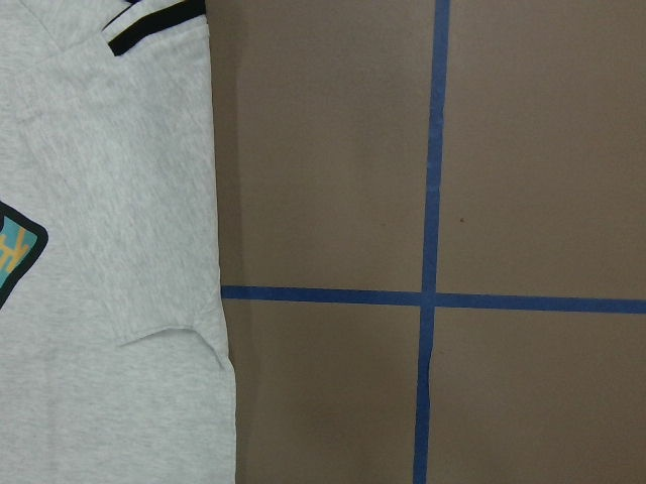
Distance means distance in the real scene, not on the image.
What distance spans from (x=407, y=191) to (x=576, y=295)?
0.14 m

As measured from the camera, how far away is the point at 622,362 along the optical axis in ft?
1.07

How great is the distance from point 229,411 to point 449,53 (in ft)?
0.98

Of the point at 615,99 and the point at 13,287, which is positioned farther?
the point at 13,287

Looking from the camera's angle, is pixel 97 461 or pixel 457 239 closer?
pixel 457 239

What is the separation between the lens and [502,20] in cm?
31.9

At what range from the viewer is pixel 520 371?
332mm

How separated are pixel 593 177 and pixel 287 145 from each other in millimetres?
213

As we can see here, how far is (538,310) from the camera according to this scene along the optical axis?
0.33 m

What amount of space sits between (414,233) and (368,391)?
12.0cm

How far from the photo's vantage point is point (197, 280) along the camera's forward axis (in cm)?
32.7

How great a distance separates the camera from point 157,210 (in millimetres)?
332

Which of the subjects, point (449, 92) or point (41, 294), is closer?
point (449, 92)

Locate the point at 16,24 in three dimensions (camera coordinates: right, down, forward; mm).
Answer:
(-225, -158, 338)

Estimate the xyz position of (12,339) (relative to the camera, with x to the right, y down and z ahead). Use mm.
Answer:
(-235, 74, 350)

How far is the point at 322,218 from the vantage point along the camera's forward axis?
0.33 m

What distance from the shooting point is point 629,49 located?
31.5cm

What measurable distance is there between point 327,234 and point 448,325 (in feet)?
0.35

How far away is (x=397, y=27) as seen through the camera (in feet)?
1.06

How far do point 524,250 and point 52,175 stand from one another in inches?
13.49

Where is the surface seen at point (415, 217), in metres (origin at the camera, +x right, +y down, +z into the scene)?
(0.064, -0.016, 0.330)
